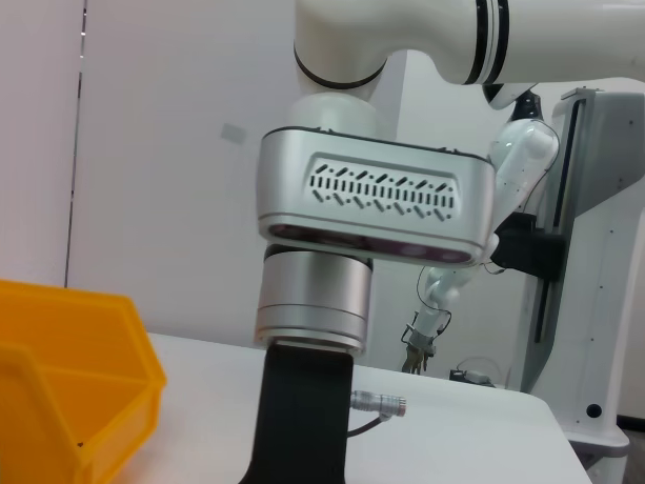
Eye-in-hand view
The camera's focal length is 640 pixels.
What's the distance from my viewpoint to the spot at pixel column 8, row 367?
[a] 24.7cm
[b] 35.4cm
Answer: b
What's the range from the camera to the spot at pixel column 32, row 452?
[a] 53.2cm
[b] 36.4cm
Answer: b
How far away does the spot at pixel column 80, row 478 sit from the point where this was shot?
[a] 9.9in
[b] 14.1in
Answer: b
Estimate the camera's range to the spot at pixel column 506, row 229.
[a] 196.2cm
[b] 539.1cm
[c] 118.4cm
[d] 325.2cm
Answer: a
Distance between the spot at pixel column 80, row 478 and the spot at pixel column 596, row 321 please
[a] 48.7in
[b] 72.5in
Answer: b
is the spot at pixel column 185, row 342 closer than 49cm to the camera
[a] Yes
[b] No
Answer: b
